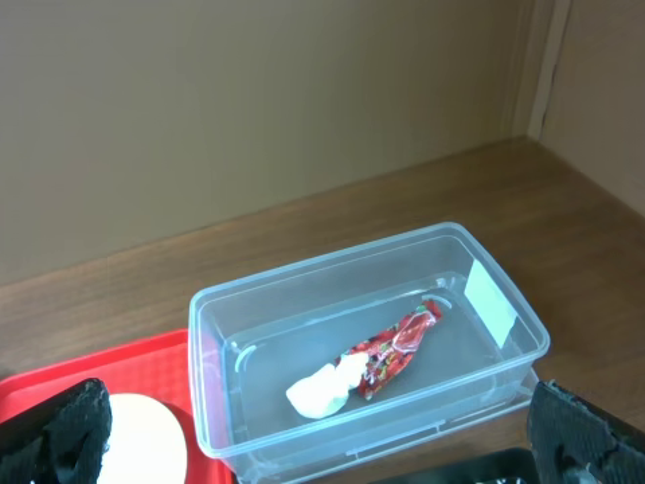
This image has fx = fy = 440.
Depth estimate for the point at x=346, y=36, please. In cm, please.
The point at x=346, y=36 sits about 59.3 cm away.
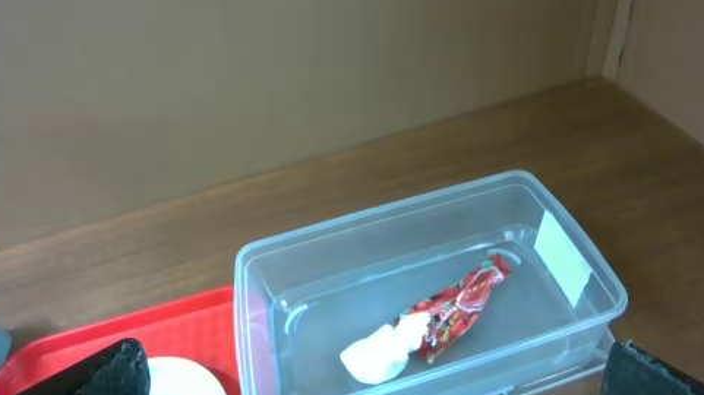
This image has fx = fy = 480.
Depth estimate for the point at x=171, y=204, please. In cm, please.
The point at x=171, y=204 sits about 70.6 cm away.
